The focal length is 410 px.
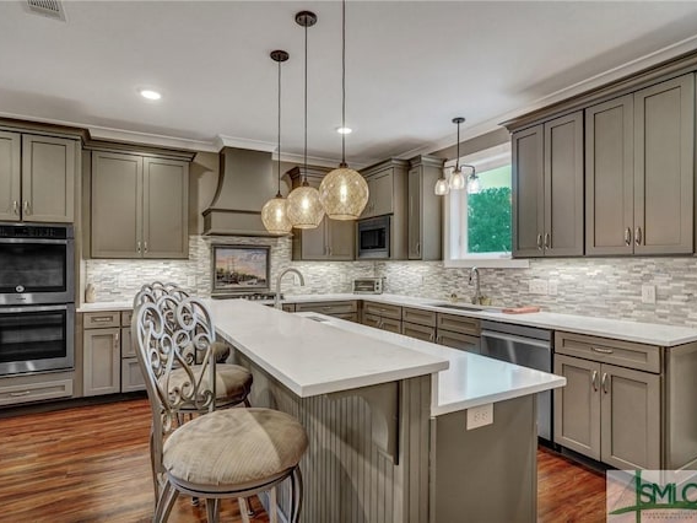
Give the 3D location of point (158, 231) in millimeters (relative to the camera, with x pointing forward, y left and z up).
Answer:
(4391, 2030, 321)

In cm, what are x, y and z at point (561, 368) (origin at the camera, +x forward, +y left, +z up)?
(280, -142, -72)

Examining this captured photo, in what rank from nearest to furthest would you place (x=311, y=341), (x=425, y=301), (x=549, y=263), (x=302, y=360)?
(x=302, y=360), (x=311, y=341), (x=549, y=263), (x=425, y=301)

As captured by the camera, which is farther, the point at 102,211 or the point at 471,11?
the point at 102,211

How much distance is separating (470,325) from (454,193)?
1.72m

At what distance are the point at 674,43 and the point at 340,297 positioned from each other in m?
3.73

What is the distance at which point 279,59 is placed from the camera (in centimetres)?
276

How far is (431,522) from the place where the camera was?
128cm

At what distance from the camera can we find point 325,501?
172cm

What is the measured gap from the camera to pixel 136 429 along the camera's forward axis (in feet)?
10.8

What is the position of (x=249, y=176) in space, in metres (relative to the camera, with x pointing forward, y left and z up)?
(4.72, 1.13, 0.98)

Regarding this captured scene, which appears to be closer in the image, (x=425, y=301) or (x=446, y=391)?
(x=446, y=391)

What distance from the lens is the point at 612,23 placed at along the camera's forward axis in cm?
243

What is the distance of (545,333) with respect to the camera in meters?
2.90

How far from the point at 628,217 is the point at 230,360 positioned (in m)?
2.79

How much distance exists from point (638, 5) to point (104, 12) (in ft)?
9.53

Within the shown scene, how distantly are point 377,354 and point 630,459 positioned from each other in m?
2.08

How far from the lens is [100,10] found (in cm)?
224

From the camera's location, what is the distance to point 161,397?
4.53ft

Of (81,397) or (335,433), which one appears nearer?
(335,433)

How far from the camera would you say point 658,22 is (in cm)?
242

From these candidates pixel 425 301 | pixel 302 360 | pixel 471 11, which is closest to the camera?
pixel 302 360

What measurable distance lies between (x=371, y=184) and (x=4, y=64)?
362 centimetres
